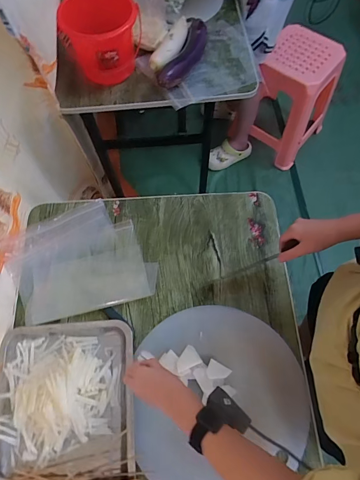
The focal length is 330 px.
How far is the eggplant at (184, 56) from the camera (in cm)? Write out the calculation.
Edges: (204, 23), (164, 88)
Actual size ≈ 22.0 cm
Apparent size = √((204 - 164)² + (88 - 23)²) = 76 px
Depth = focal length · actual size / apparent size = 330 · 22.0 / 76 = 95.5 cm
